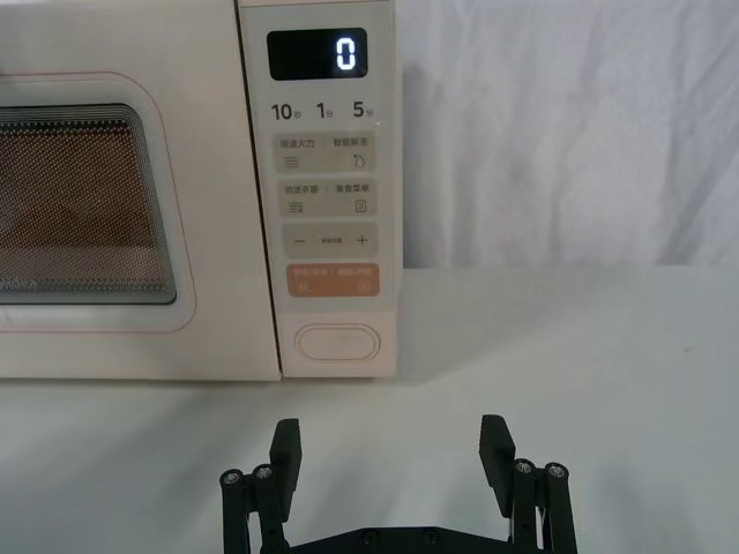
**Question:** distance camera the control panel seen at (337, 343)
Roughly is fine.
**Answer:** 31 cm

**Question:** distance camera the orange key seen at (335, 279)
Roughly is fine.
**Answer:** 29 cm

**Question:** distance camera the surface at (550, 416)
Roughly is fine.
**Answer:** 30 cm

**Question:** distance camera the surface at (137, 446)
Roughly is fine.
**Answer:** 28 cm

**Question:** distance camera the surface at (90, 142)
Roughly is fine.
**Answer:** 26 cm

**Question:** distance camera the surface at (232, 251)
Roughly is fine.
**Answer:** 28 cm

